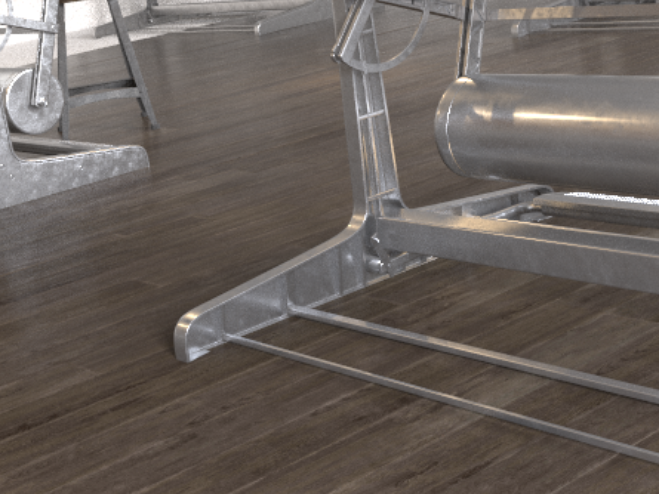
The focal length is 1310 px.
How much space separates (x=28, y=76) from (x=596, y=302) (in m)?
2.06

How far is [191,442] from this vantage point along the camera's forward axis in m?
1.90

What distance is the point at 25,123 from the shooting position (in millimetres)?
3751

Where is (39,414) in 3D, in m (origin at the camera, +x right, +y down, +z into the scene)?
(-0.46, 0.27, 2.07)

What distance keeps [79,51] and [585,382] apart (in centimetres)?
642

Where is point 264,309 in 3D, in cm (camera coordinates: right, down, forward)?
(-12, 11, 236)

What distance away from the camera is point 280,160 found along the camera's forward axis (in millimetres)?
3786

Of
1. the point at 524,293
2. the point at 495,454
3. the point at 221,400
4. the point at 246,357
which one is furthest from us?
the point at 524,293

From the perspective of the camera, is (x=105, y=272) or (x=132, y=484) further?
(x=105, y=272)

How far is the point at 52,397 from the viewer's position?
2.14 metres

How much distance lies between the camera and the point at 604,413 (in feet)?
6.01

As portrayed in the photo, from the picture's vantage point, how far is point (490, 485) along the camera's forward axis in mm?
1663

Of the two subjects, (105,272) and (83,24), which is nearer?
(105,272)

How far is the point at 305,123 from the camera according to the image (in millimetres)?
4312

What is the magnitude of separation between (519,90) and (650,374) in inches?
24.5

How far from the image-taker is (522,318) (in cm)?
223

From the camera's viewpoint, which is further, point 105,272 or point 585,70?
point 585,70

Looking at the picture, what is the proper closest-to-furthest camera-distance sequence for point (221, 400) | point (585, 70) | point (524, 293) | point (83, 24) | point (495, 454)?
point (495, 454), point (221, 400), point (524, 293), point (585, 70), point (83, 24)

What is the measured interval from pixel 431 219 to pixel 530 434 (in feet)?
2.19

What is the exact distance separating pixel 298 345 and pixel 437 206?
509 millimetres

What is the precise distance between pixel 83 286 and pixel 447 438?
1.18 metres

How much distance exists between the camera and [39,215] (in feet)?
11.5

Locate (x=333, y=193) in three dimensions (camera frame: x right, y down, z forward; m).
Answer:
(0.01, -0.14, 3.30)
